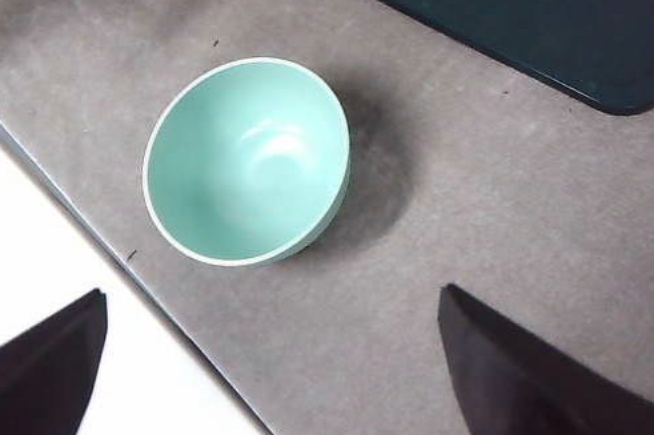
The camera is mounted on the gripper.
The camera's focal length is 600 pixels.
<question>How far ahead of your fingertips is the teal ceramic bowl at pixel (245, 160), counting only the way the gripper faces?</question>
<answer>25.1 centimetres</answer>
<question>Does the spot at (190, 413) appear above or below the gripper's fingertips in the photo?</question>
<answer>below</answer>
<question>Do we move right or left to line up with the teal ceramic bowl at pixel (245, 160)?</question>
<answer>left</answer>
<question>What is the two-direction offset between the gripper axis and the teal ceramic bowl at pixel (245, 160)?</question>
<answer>left by 1.8 centimetres, then down by 6.5 centimetres</answer>
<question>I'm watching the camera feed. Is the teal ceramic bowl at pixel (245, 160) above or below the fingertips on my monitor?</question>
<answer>above</answer>
